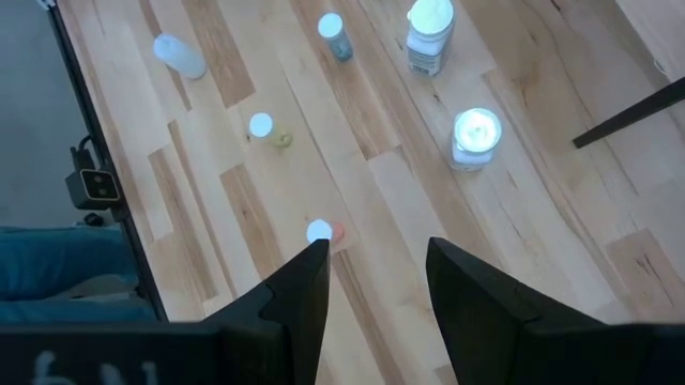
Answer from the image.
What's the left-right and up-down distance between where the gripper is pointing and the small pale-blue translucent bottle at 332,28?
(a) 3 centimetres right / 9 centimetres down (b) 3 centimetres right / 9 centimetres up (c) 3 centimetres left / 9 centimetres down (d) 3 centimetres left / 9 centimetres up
(d) 3 centimetres left / 9 centimetres up
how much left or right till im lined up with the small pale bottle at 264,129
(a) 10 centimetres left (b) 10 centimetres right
(a) 10 centimetres left
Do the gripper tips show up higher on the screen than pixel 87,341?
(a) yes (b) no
(a) yes
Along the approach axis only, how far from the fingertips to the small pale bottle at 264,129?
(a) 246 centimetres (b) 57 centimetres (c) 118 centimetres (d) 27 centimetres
(d) 27 centimetres
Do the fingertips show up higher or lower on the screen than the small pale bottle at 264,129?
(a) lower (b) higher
(a) lower
